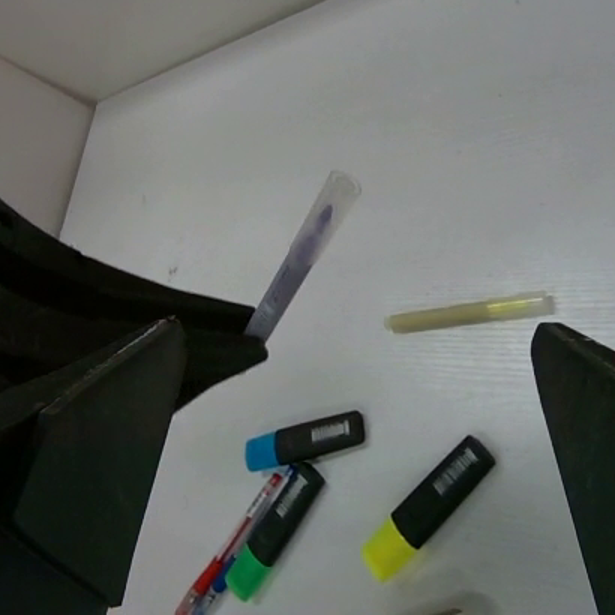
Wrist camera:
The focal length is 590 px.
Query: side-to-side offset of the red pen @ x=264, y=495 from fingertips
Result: 6.9 cm left
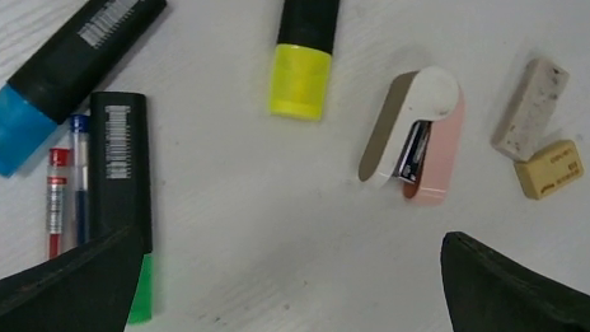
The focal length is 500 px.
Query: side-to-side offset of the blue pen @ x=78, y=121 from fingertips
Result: 9.6 cm left
